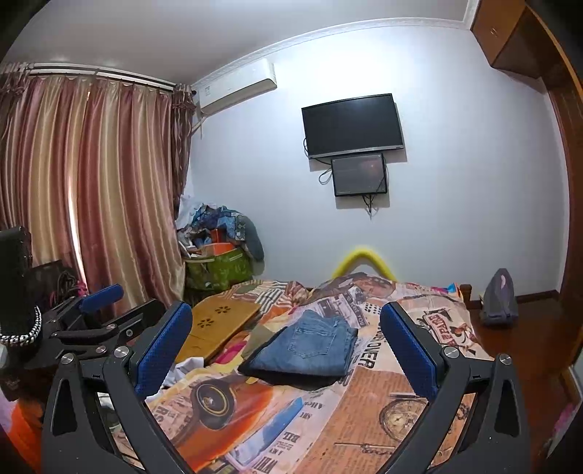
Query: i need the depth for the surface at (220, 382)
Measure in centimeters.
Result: Maybe 47.4 centimeters.
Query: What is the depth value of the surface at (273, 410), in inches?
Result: Around 15.0 inches.
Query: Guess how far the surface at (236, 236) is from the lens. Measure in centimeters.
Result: Roughly 187.8 centimeters from the viewpoint.
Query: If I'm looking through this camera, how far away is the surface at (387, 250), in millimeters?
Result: Maybe 1606 millimeters.
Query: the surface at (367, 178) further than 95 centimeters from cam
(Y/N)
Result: Y
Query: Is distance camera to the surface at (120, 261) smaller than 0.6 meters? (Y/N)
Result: N
